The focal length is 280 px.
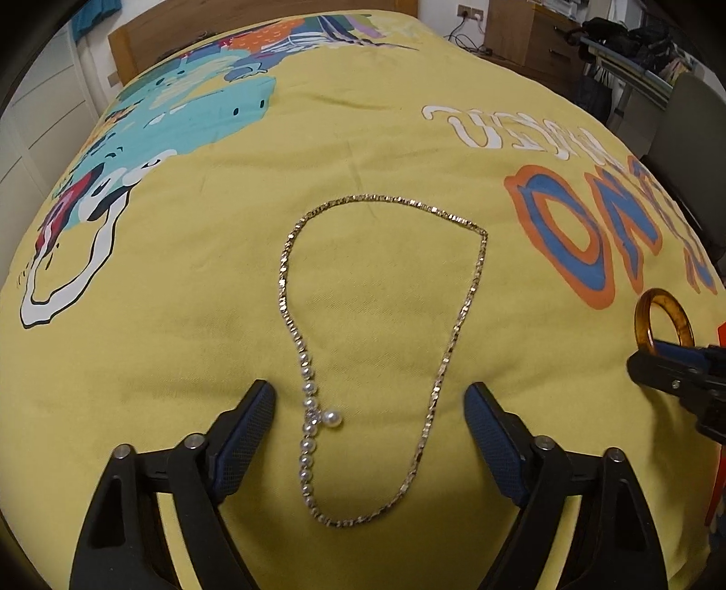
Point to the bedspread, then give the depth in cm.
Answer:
(182, 318), 11.2 cm

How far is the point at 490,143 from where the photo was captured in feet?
0.61

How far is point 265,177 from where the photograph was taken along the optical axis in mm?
159

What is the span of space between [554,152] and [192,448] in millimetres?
323

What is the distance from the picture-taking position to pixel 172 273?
124mm

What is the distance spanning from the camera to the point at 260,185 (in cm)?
15.4

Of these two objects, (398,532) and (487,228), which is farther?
(487,228)

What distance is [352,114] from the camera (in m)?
0.21

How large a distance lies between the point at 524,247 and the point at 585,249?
0.05 m

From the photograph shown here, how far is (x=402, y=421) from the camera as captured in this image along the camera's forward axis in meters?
0.09

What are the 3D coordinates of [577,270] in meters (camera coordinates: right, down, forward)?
(0.118, -0.022, 0.125)

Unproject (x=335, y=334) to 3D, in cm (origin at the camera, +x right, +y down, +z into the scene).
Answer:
(-1.3, 1.0, 10.9)

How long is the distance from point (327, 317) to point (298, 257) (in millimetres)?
35

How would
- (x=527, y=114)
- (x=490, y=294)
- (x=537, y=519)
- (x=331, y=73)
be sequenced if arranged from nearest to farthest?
(x=537, y=519)
(x=490, y=294)
(x=527, y=114)
(x=331, y=73)

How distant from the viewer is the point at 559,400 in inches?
3.66

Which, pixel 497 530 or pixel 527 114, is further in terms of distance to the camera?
pixel 527 114

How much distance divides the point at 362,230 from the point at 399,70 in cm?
38.0

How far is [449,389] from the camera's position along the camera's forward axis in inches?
3.86
